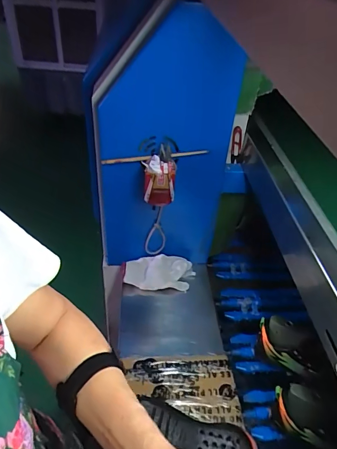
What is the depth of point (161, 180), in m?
0.74
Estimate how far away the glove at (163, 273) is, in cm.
94.2
